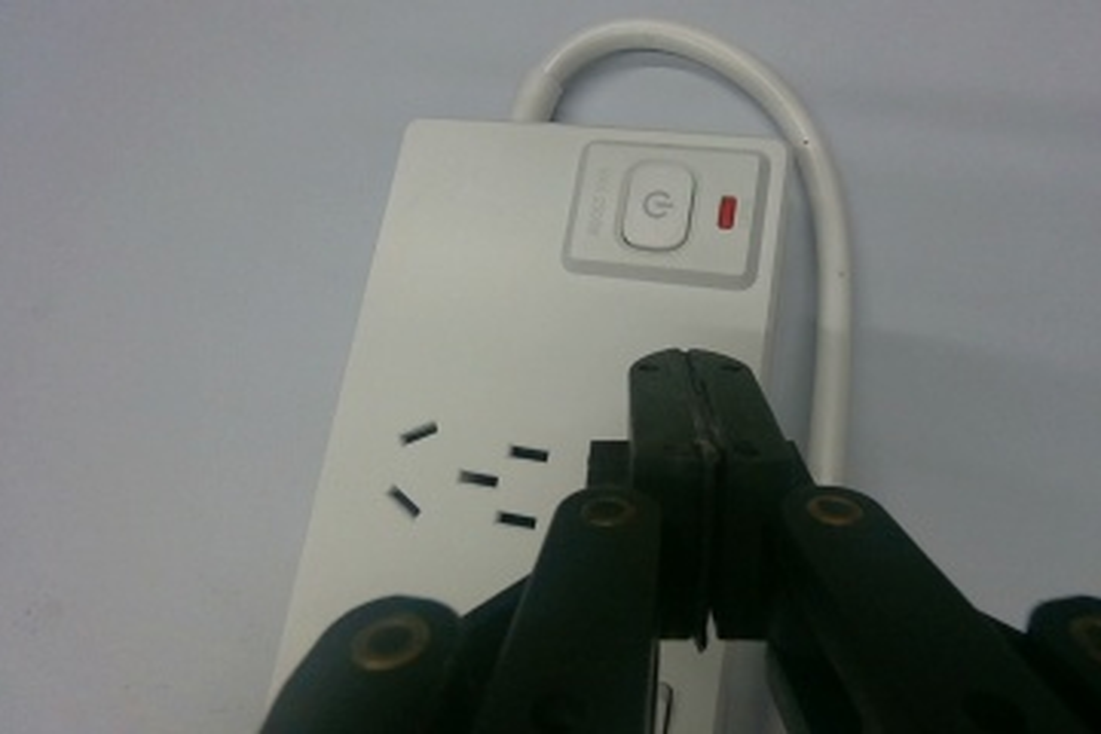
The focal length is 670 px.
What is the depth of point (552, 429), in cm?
12.7
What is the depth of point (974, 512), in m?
0.135
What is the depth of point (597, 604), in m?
0.056
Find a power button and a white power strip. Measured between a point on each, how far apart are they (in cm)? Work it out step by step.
Power button: at (662, 181), depth: about 13.2 cm
White power strip: at (579, 249), depth: about 13.3 cm
Offset across the image: about 2.1 cm
Depth offset = 13.3 - 13.2 = 0.1 cm
Straight-line distance = sqrt(offset across the image^2 + depth offset^2) = sqrt(2.1^2 + 0.1^2) = 2.1 cm
